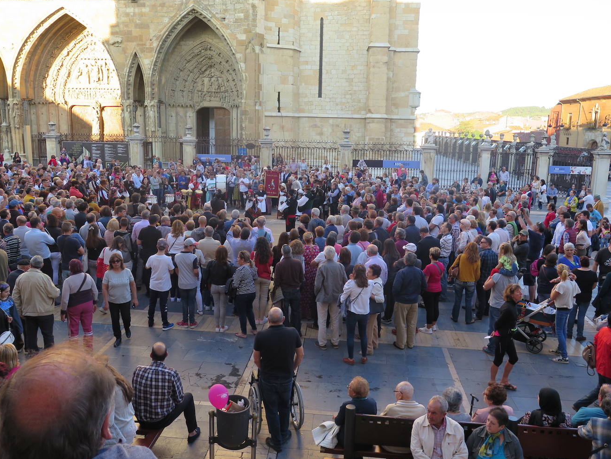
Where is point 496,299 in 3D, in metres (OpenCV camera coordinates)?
(2.86, 1.05, 7.63)

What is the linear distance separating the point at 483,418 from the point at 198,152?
25366 mm

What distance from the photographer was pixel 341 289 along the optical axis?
7514 mm

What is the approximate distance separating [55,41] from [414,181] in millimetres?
21365

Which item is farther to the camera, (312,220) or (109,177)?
(109,177)

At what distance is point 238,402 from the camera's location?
15.8 ft

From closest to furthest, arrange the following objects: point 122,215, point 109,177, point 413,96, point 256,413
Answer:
1. point 256,413
2. point 122,215
3. point 109,177
4. point 413,96

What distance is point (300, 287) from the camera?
323 inches

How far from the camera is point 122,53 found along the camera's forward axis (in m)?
25.4

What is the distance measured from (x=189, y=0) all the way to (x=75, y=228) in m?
17.6

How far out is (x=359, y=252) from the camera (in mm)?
8559

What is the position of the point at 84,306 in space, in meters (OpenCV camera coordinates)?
(-3.08, 1.07, 7.04)

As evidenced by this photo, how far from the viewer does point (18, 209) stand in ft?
34.5

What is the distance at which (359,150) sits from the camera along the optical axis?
81.9 ft

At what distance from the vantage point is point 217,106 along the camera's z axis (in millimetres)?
27174

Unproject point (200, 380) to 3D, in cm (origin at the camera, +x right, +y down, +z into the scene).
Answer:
(-136, 196, 659)

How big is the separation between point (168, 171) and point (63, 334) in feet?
37.8

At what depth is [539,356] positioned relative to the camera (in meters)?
7.68

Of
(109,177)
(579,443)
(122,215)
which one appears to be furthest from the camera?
(109,177)

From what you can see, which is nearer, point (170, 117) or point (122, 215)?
point (122, 215)

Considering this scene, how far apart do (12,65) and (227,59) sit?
1111 cm

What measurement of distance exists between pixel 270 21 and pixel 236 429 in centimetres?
2323
